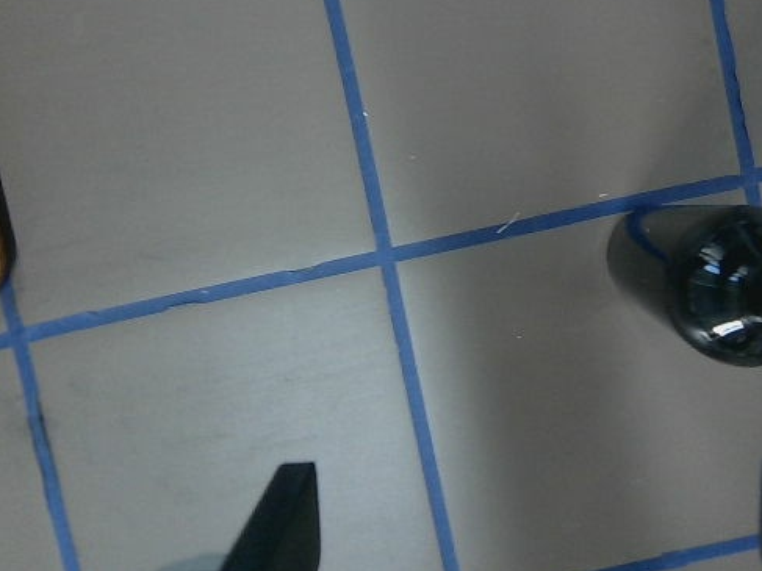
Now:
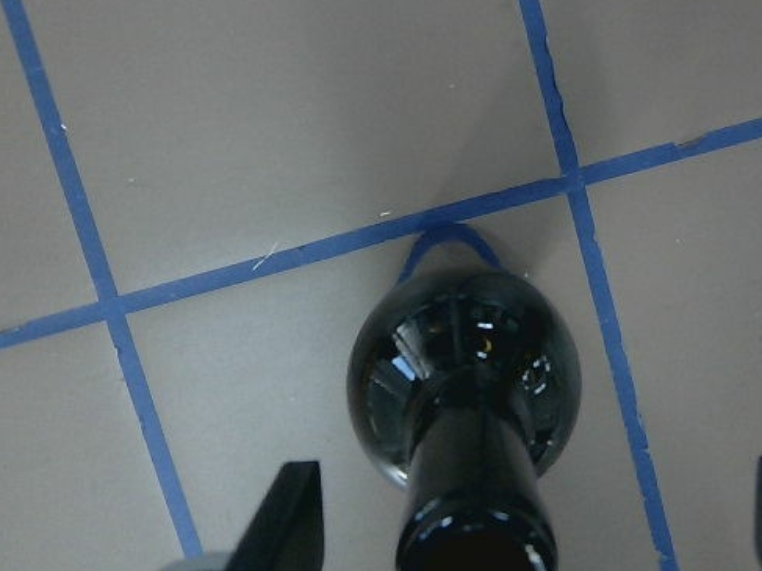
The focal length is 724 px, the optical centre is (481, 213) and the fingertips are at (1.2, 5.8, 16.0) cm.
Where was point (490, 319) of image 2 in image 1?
out of view
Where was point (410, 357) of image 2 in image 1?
[718, 264]
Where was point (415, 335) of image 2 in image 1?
[718, 251]
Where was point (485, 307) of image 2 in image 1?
out of view
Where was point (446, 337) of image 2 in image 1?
[742, 247]
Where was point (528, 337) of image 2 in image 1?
out of view
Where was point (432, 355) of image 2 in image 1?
[737, 259]
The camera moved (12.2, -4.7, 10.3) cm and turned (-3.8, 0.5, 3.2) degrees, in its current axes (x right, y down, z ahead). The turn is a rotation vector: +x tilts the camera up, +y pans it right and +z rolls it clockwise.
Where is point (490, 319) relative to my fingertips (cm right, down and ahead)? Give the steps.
In image 1: out of view, so can't triangulate
Depth ≈ 20.9 cm
Right of the camera = (x − centre x) × depth ÷ focal length = (490 − 481) × 20.9 ÷ 724 = 0.3 cm
Down from the camera = (y − centre y) × depth ÷ focal length = (319 − 213) × 20.9 ÷ 724 = 3.1 cm
From the fingertips = (right, down, depth) − fingertips = (0.3, 3.1, 20.9) − (1.2, 5.8, 16.0) = (-0.9, -2.7, 4.9) cm
Between the fingers? no
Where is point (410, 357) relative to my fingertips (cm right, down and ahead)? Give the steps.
In image 1: (718, 264)
Lens distortion: small
Without the rotation = (718, 264) rotated by (3.8, -0.5, -3.2) degrees = (712, 203)
Shift in x = 712 − 410 = 302 px
Pixels from centre = 712 − 481 = 231 px
Depth = (focal length × move right − pixels from centre × move ahead) ÷ shift = (724 × 12.2 − 231 × 10.3) ÷ 302 = (8832.8 − 2379.3) ÷ 302 = 6453.5 ÷ 302 = 21.4 cm
Right of the camera = (x − centre x) × depth ÷ focal length = (410 − 481) × 21.4 ÷ 724 = -2.1 cm
Down from the camera = (y − centre y) × depth ÷ focal length = (357 − 213) × 21.4 ÷ 724 = 4.3 cm
From the fingertips = (right, down, depth) − fingertips = (-2.1, 4.3, 21.4) − (1.2, 5.8, 16.0) = (-3.3, -1.5, 5.4) cm
Between the fingers? no
